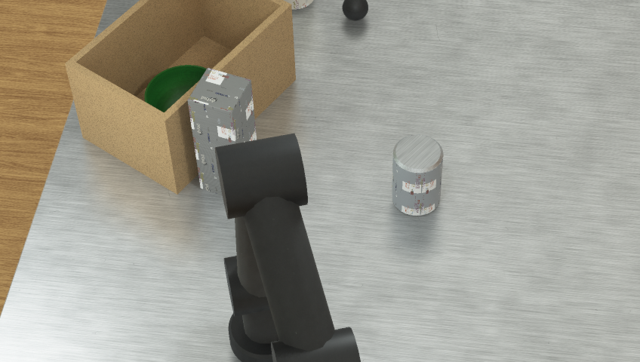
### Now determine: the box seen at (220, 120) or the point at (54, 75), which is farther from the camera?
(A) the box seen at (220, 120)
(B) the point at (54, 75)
B

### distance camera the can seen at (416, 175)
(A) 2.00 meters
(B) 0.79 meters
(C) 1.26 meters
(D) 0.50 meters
A

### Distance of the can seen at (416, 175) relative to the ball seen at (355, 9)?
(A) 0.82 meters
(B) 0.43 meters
B

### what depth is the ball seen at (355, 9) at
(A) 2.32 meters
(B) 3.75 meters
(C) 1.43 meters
A

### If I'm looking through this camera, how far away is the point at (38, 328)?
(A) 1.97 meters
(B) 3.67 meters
A

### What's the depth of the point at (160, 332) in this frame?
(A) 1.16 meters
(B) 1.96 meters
B

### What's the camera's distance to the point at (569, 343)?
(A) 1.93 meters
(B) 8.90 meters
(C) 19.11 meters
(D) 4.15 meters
A

